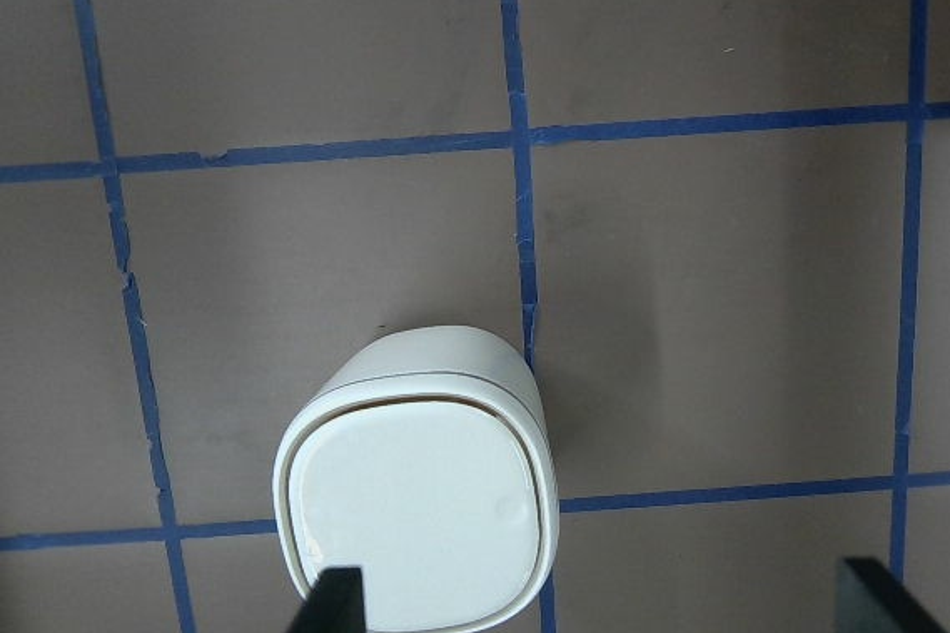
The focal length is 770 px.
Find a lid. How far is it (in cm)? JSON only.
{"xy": [413, 491], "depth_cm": 34.8}
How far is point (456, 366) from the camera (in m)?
0.359
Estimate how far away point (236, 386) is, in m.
0.480
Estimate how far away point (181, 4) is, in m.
0.430
